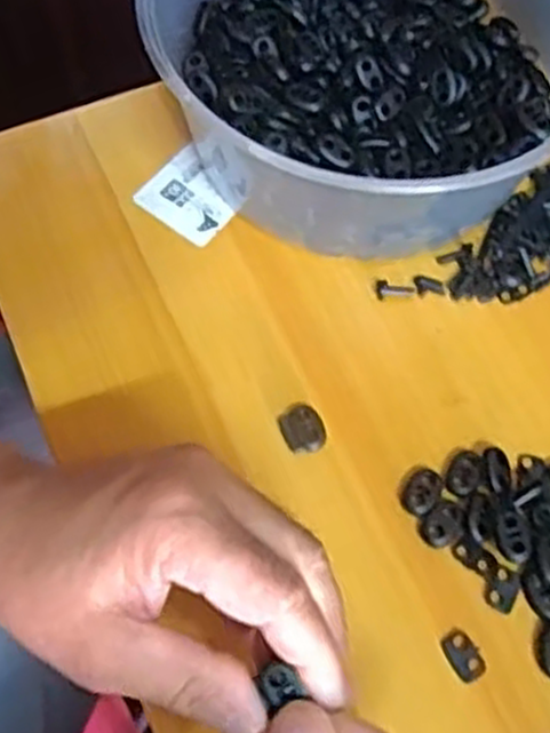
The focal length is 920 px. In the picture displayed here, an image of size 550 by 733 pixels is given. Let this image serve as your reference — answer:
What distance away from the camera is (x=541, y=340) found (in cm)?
45.4

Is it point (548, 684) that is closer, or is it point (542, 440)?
point (548, 684)

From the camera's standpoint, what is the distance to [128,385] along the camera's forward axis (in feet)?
1.433

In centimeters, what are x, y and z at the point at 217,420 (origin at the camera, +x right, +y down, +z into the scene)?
(-2.6, 2.4, 43.1)

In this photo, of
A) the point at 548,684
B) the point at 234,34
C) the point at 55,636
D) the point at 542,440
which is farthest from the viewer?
the point at 234,34

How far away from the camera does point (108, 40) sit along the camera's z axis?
2.324 ft

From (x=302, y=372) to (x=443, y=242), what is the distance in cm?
10.3

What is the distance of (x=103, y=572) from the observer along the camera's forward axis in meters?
0.300

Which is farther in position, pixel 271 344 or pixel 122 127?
pixel 122 127

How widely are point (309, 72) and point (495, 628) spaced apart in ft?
0.926

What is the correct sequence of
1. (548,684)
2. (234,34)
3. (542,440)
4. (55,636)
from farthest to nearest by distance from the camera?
(234,34)
(542,440)
(548,684)
(55,636)

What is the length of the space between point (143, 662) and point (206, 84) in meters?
0.283

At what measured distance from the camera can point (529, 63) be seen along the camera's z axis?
18.81 inches

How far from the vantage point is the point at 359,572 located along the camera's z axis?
40.3cm

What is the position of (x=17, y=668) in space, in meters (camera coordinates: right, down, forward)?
(-0.128, 0.149, 0.478)

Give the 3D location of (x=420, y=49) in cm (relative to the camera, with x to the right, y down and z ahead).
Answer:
(7.9, -17.2, 48.0)

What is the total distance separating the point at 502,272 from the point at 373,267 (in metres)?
0.065

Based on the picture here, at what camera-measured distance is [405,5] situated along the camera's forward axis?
502mm

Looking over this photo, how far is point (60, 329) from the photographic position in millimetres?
447

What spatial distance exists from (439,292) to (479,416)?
0.067 m

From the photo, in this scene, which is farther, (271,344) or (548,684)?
(271,344)

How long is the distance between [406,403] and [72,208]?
0.196 metres

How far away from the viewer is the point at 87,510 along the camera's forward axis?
30.5cm
